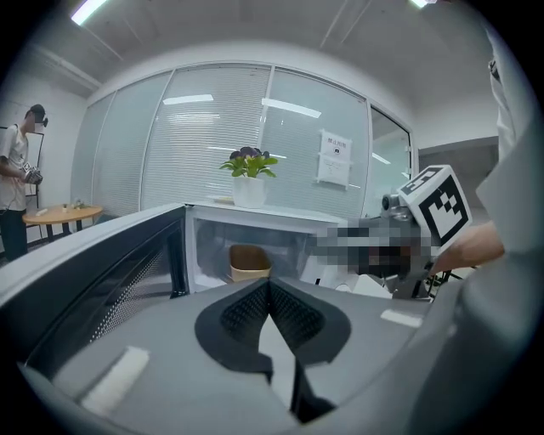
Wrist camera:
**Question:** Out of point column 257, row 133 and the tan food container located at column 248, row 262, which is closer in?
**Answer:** The tan food container located at column 248, row 262.

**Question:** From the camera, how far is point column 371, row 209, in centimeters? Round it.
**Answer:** 137 centimeters.

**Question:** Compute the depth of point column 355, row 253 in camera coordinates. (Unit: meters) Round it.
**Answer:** 0.13 meters.

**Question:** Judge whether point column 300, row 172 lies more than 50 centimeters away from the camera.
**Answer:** Yes.

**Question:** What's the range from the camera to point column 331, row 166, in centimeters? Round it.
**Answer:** 104 centimeters.

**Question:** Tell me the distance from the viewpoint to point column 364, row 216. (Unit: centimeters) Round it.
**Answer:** 114 centimeters.

